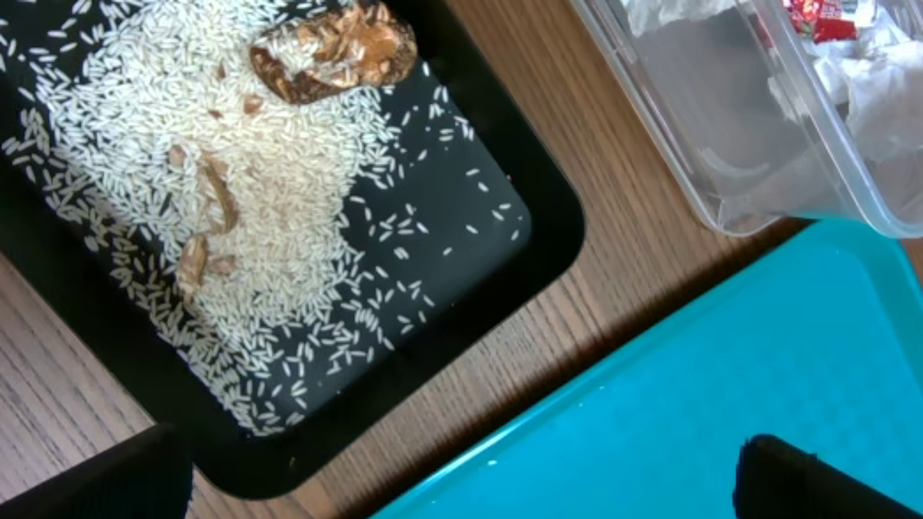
How much lateral travel brings the tool tip in line with the black tray at <258, 466>? Use cm.
Answer: 8.8 centimetres to the left, approximately.
How much lateral travel brings the tool tip in line with the teal tray at <803, 357>? Use cm.
Answer: 18.9 centimetres to the right, approximately.
Along the gripper's forward direction, how far do the fingertips have left to the teal tray at <803, 357>? Use cm.
Answer: I'd say 19.0 centimetres.
Forward distance along the approach axis, fingertips to the black tray at <258, 466>? Use cm.
Answer: Looks like 10.6 centimetres.
